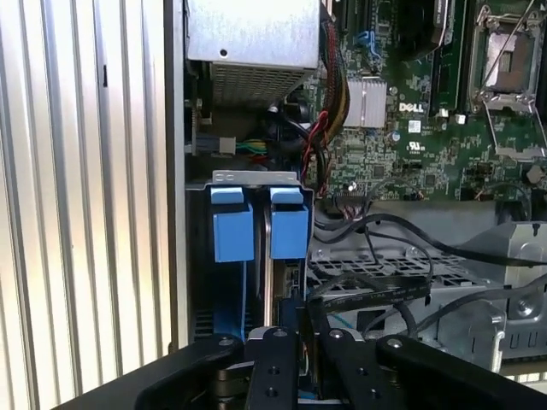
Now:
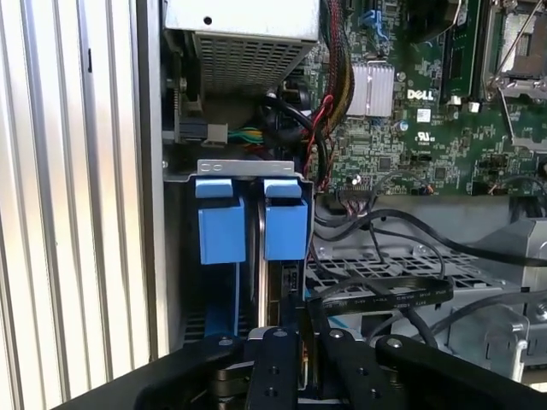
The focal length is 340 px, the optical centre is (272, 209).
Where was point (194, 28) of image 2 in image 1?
[212, 59]
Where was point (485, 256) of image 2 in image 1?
[471, 257]
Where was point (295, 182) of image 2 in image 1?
[297, 190]
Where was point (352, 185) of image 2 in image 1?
[348, 191]
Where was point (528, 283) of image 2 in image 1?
[510, 281]
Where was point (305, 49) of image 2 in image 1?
[306, 74]
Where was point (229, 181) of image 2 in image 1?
[240, 189]
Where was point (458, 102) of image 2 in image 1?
[446, 114]
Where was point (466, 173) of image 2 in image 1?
[454, 180]
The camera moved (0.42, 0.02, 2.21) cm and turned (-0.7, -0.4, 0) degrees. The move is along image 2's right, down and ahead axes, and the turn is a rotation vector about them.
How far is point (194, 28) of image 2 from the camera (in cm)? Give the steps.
Match in image 1: (212, 59)
Lens distortion: small
Without the rotation = (212, 59) rotated by (0.7, 0.4, 0) degrees = (214, 54)
Parallax in y = 54 − 28 = 26 px
Pixels from centre = 54 − 209 = -155 px
Depth = (focal length × move down − pixels from centre × move ahead) / parallax = (340 × 0.02 − (-155) × 2.21) / 26 = (6.8 − (-342.55)) / 26 = 349.35 / 26 = 13.4 cm
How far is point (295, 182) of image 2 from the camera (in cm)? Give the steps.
Match in image 1: (297, 190)
Lens distortion: small
Without the rotation = (297, 190) rotated by (0.7, 0.4, 0) degrees = (299, 186)
Parallax in x = 299 − 295 = 4 px, too small to triangulate
Depth by eye ≈ 15.8 cm
